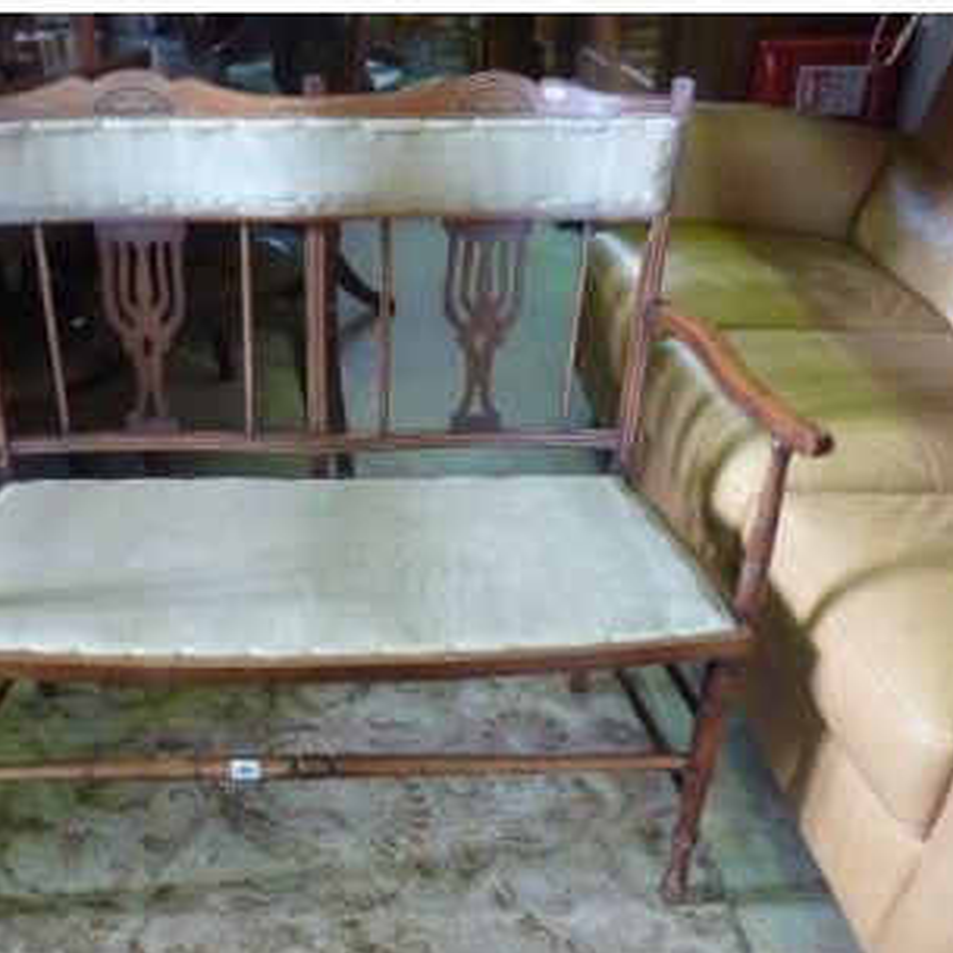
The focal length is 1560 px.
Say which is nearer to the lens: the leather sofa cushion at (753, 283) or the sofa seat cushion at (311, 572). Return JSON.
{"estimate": "sofa seat cushion"}
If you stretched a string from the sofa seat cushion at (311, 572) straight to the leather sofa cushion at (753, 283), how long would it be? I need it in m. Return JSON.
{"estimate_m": 1.06}
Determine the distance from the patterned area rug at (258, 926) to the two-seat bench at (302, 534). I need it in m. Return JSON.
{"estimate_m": 0.47}
